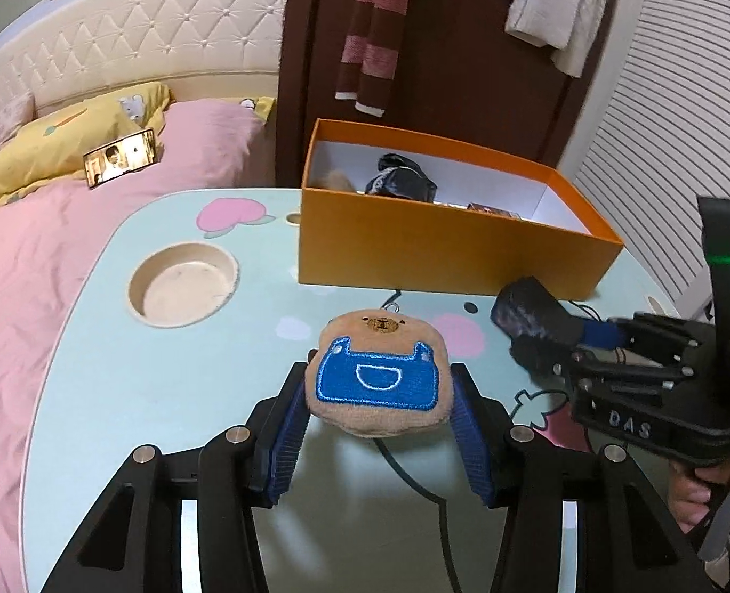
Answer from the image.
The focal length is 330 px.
Between pixel 395,490 and pixel 200,357, the one lying at greater depth is pixel 200,357.
In this image, the depth of pixel 522,109 is roughly 67.9cm.
From the lens, pixel 547,427 is about 15.0cm away.
